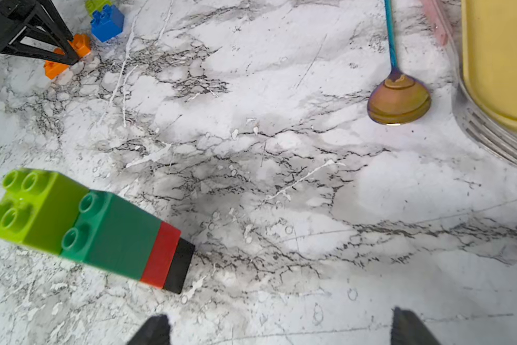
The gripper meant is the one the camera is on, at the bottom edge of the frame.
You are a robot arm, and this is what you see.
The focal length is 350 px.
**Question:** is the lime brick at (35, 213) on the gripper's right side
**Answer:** nope

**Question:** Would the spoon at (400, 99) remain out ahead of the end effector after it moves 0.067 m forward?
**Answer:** yep

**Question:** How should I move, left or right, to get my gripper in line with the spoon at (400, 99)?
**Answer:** Right, judging by the image.

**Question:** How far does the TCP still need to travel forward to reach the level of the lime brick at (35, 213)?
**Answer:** Still 62 mm.

